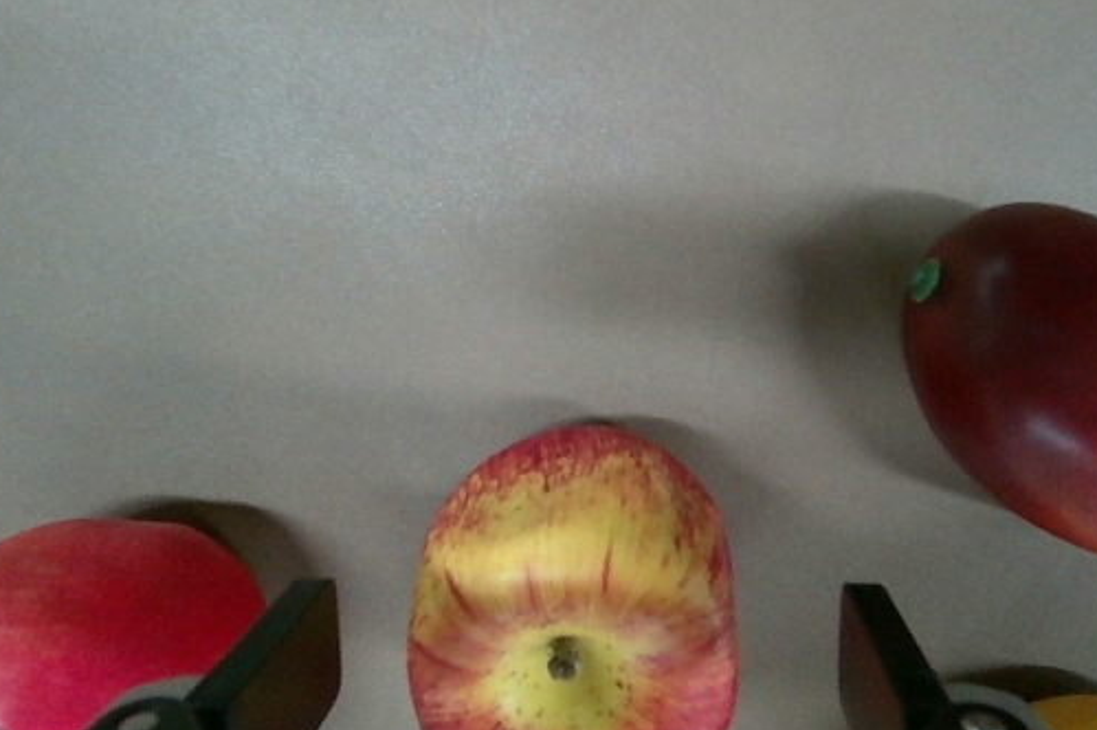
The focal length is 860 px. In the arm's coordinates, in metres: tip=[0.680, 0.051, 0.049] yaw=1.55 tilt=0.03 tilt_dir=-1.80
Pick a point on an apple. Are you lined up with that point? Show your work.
Apple: at (572, 647)
Spot straight below the gripper: (588, 630)
Error right in the image ≈ -0.002 m
Error up in the image ≈ 0.001 m
Image right, in the arm's axes = (cos(yaw), sin(yaw)) = (cos(1.55), sin(1.55)) = (0.021, 1.000)
Image up, in the arm's axes = (-sin(yaw), cos(yaw)) = (-1.000, 0.021)
Move = error right × image right + error up × image up = -0.002 × (0.021, 1.000) + 0.001 × (-1.000, 0.021) = (-0.001, -0.002) m
Goal = tip + move = (0.680, 0.051) + (-0.001, -0.002) = (0.679, 0.049) m
Distance to move = √((-0.001)² + (-0.002)²) = 0.002 m
Lined up (within 0.02 m)? 0.002 < 0.02, so yes
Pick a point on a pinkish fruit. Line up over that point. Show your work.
Pinkish fruit: at (64, 618)
Spot straight below the gripper: (588, 630)
Error right in the image ≈ -0.102 m
Error up in the image ≈ 0.004 m
Image right, in the arm's axes = (cos(yaw), sin(yaw)) = (cos(1.55), sin(1.55)) = (0.021, 1.000)
Image up, in the arm's axes = (-sin(yaw), cos(yaw)) = (-1.000, 0.021)
Move = error right × image right + error up × image up = -0.102 × (0.021, 1.000) + 0.004 × (-1.000, 0.021) = (-0.006, -0.102) m
Goal = tip + move = (0.680, 0.051) + (-0.006, -0.102) = (0.674, -0.051) m
Distance to move = √((-0.006)² + (-0.102)²) = 0.102 m
Lined up before the move (within 0.02 m)? 0.102 ≥ 0.02, so no
